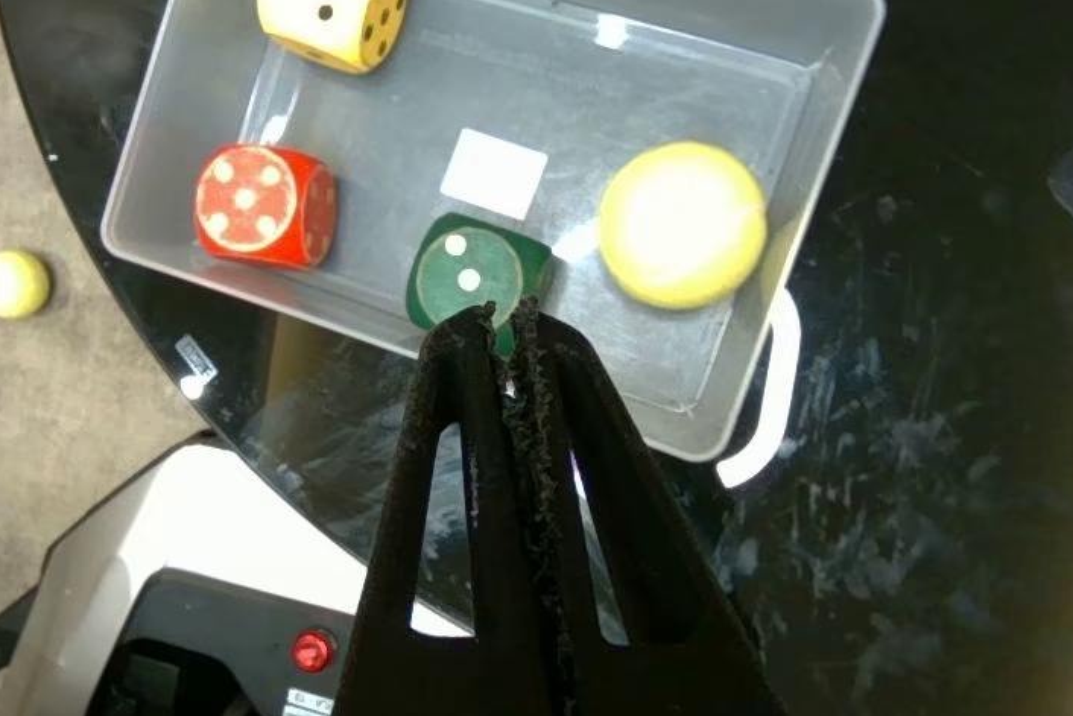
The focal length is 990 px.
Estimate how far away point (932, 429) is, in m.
0.401
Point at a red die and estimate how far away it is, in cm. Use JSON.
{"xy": [266, 187], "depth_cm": 40.8}
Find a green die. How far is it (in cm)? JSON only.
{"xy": [484, 263], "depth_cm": 38.9}
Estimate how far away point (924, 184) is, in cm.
39.7
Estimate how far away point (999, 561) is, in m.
0.397
